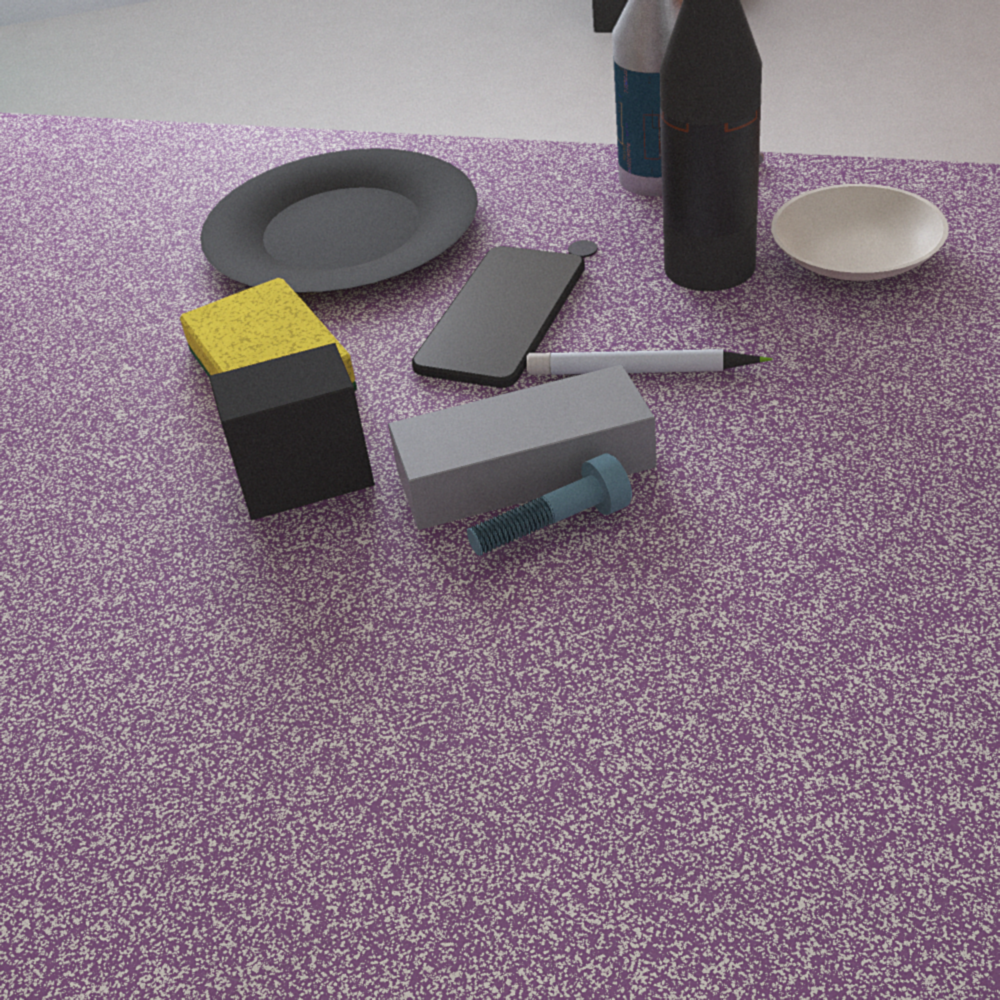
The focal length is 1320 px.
Q1. how far between the phone at (499, 317) and point (312, 351)
Give it in metres. Digits only.
A1. 0.16

Q2. From the camera, how far is the coin at (583, 248)? Give it in metres. Digits only.
A2. 0.90

Q3. Give the 3D distance separating point (909, 638) and the box at (293, 430). Give it in metres. Digits only.
A3. 0.33

Q4. depth of the marker at (639, 361)
Give it in metres. Digits only.
A4. 0.78

Q5. Which one is closer up, the phone at (499, 317) or the box at (293, 430)?
A5. box

Q6. Of point (469, 755) and point (765, 138), which is a longer way from the camera?
A6. point (765, 138)

Q7. which of point (312, 351) and point (909, 638) does the camera see from farther away
A7. point (312, 351)

